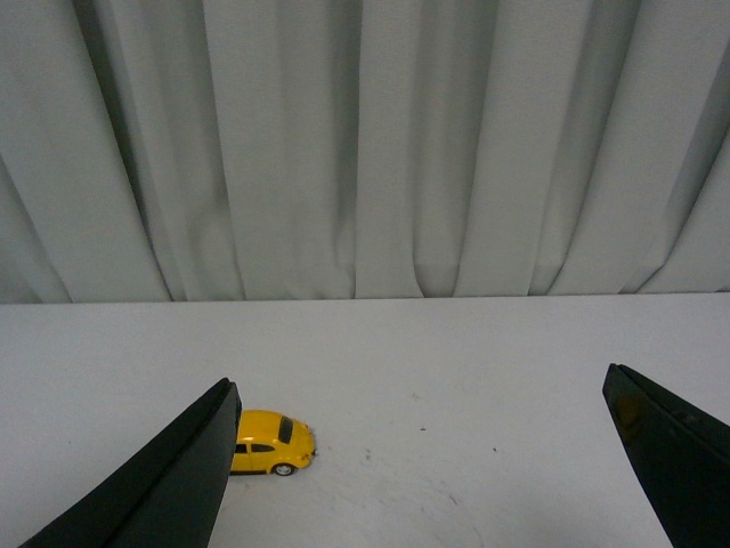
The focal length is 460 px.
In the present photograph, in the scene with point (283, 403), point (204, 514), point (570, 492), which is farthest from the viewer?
point (283, 403)

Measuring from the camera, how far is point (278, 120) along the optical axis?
1.350 feet

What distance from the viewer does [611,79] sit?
16.37 inches

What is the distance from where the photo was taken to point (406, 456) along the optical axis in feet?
1.28

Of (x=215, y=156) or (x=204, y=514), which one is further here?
(x=215, y=156)

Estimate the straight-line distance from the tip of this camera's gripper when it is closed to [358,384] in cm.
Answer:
38.1

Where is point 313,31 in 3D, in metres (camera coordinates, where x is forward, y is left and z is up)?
(0.378, 0.044, 0.208)

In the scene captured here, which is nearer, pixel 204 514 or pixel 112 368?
pixel 204 514

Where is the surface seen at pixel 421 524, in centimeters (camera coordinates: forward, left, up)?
(33.8, -4.2, -18.4)

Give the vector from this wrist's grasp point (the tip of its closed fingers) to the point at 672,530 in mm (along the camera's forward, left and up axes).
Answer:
(-19, -48, -23)

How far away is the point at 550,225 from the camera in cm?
49.4

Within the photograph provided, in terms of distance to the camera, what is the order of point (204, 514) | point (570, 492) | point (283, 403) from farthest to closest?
1. point (283, 403)
2. point (570, 492)
3. point (204, 514)

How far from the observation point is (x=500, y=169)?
1.439 feet

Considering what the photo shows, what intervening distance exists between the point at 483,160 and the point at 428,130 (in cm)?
6.1

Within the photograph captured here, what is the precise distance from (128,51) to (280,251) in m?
0.23

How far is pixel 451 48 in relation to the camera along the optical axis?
39.6cm

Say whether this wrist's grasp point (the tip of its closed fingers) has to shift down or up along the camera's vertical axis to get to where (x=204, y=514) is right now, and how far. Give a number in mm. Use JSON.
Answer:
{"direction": "down", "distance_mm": 21}

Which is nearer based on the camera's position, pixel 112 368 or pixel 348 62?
pixel 348 62

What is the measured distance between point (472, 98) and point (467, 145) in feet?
0.15

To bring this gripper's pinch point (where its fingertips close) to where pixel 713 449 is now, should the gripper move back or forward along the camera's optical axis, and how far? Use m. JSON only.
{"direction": "back", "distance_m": 0.029}

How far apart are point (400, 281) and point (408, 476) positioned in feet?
0.71

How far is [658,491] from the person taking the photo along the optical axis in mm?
84

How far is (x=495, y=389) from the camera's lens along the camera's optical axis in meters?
0.46

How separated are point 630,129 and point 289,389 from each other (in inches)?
16.68

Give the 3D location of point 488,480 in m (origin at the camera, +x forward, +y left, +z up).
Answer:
(0.370, -0.101, -0.164)

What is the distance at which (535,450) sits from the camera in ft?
1.30

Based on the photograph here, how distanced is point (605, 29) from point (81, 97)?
46.8cm
